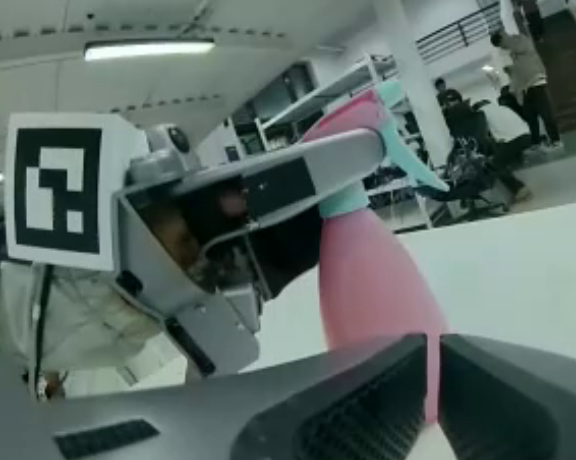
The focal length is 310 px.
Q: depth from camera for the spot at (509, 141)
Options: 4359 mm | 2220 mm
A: 2220 mm
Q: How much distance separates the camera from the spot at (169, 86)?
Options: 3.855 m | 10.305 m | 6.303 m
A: 3.855 m
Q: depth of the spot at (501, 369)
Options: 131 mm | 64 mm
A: 64 mm
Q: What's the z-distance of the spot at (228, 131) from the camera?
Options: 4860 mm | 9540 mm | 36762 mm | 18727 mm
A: 4860 mm
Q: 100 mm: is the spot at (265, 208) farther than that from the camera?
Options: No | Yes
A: Yes
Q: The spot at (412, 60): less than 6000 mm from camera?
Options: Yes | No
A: Yes
